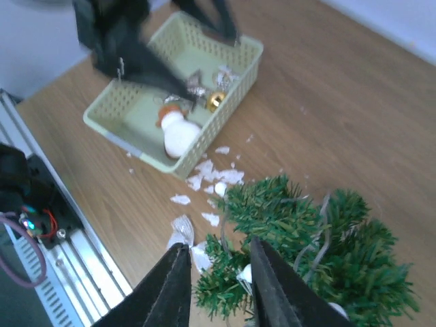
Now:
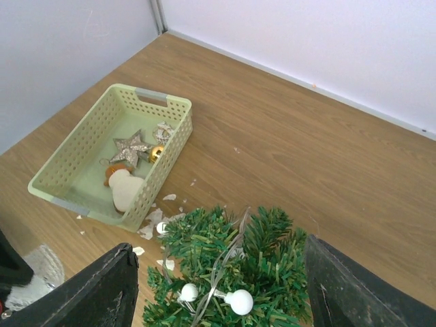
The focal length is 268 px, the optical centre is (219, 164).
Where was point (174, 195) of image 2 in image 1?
[227, 149]
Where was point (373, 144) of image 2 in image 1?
out of view
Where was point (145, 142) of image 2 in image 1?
[203, 85]
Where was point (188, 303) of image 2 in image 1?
[248, 284]
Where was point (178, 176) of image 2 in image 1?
[234, 128]
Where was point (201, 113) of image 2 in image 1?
[268, 60]
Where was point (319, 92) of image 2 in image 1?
[417, 54]
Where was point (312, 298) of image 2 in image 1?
on the gripper
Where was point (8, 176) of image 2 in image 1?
[64, 100]
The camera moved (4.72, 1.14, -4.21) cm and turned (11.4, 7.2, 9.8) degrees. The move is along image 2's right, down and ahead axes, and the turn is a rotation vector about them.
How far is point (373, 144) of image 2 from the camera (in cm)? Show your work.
Match in image 1: out of view, so can't triangulate
Depth by eye: about 57.2 cm
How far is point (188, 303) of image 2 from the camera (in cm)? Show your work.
Match in image 1: (248, 284)
Lens distortion: small
With the camera's turn undone = (248, 284) rotated by (-11.4, -7.2, -9.8) degrees = (243, 348)
Disparity in x = 243 - 188 = 55 px
Pixels from centre = 243 - 219 = 24 px
Depth = (focal length * move right - pixels from centre * move ahead) / disparity = (268 * 4.72 - 24 * (-4.21)) / 55 = (1264.96 - (-101.04)) / 55 = 1366 / 55 = 24.8 cm
